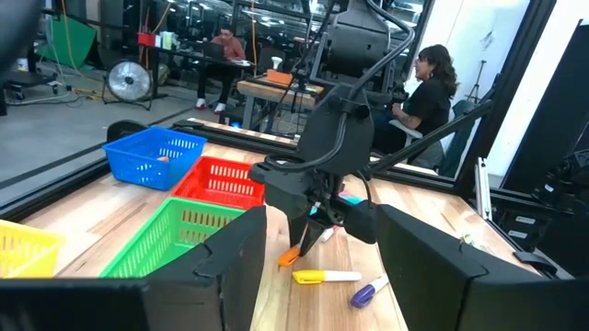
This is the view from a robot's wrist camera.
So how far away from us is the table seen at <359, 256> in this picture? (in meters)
0.420
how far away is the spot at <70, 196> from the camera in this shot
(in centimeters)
41.0
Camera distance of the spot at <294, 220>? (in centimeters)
38.1
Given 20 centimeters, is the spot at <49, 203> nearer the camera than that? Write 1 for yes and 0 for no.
0
